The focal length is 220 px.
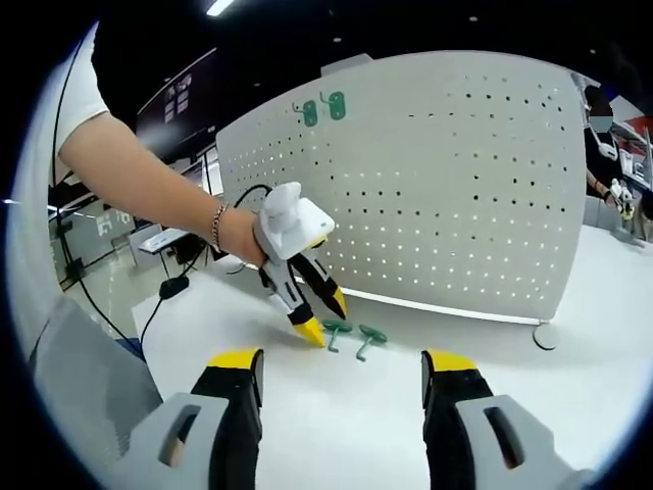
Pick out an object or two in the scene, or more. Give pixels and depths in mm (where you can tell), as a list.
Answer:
- person (602, 128)
- white pegboard (439, 174): 236 mm
- hooks (371, 334): 275 mm

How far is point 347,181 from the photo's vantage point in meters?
0.308

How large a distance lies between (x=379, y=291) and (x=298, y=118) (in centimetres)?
32.0

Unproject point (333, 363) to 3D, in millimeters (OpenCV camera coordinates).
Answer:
(-7, 142, 244)

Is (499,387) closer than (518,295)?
Yes

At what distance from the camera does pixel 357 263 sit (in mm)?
356

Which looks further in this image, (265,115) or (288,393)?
(265,115)

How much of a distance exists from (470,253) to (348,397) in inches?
9.20

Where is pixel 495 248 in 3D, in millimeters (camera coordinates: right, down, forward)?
(203, -3, 228)

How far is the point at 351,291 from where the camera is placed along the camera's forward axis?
0.387 meters

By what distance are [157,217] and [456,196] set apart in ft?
1.225

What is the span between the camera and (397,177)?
0.267m

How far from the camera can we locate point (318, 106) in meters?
0.279

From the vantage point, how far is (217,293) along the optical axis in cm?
43.3

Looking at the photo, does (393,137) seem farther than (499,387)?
Yes

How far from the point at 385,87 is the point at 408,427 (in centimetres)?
39.4

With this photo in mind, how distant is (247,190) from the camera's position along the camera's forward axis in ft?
1.433

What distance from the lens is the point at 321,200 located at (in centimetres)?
34.5
